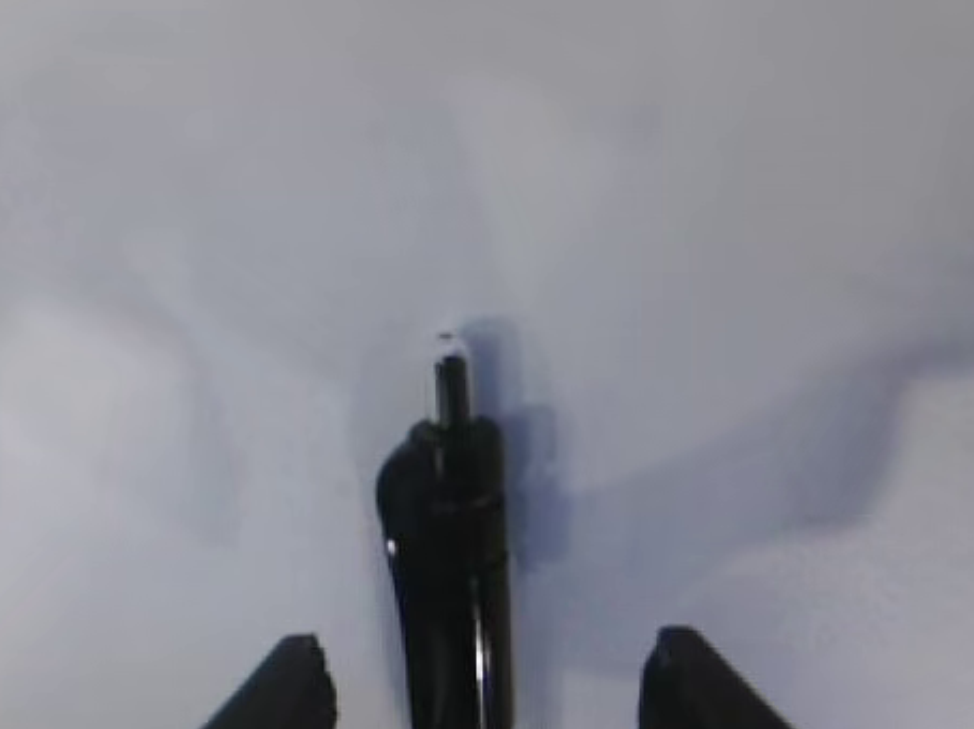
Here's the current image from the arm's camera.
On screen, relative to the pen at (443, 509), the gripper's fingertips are lower.
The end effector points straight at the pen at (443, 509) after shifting 0.4 cm to the left and 1.3 cm up.
